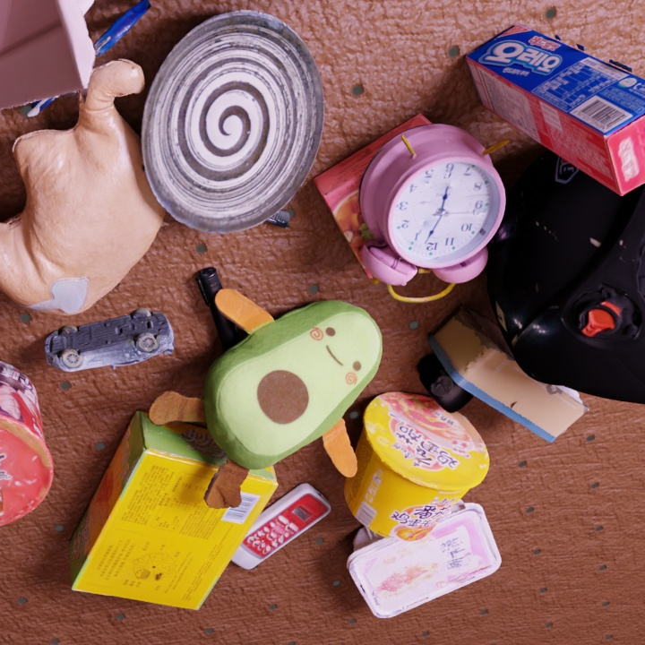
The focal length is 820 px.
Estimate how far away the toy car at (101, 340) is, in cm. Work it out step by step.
Edges: (46, 357), (172, 328)
Physical size ≈ 12.2 cm
Size in the image = sqrt((172 - 46)^2 + (357 - 328)^2) = 129 px
Depth = focal length * physical size / size in the image = 820 * 12.2 / 129 = 77.6 cm
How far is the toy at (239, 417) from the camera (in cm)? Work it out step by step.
Edges: (153, 401), (356, 400)
Physical size ≈ 19.5 cm
Size in the image = sqrt((356 - 153)^2 + (401 - 400)^2) = 203 px
Depth = focal length * physical size / size in the image = 820 * 19.5 / 203 = 78.8 cm
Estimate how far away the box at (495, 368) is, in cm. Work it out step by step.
Edges: (440, 325), (566, 429)
Physical size ≈ 17.1 cm
Size in the image = sqrt((566 - 440)^2 + (429 - 325)^2) = 163 px
Depth = focal length * physical size / size in the image = 820 * 17.1 / 163 = 86.0 cm
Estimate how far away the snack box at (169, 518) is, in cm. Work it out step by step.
Edges: (206, 429), (121, 598)
Physical size ≈ 20.5 cm
Size in the image = sqrt((206 - 121)^2 + (598 - 429)^2) = 189 px
Depth = focal length * physical size / size in the image = 820 * 20.5 / 189 = 88.9 cm
